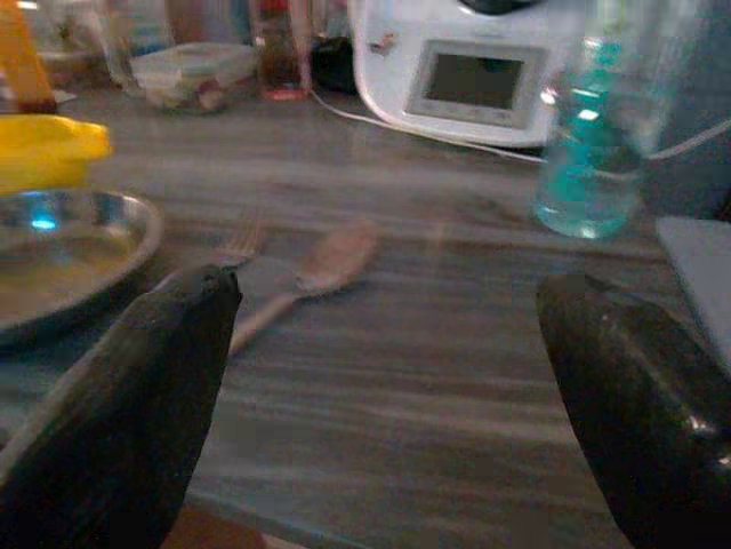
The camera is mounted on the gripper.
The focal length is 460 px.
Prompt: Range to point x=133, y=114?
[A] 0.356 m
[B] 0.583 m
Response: [B]

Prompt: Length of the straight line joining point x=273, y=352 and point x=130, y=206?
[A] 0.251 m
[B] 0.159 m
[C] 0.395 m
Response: [B]

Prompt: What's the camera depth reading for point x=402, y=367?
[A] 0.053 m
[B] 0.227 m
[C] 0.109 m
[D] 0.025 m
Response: [B]

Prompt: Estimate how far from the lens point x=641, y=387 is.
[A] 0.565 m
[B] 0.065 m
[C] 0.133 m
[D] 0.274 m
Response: [B]

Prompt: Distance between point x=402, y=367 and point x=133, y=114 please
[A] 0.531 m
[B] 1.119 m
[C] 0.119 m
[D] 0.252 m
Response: [A]

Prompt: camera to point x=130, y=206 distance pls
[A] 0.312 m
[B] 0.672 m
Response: [A]

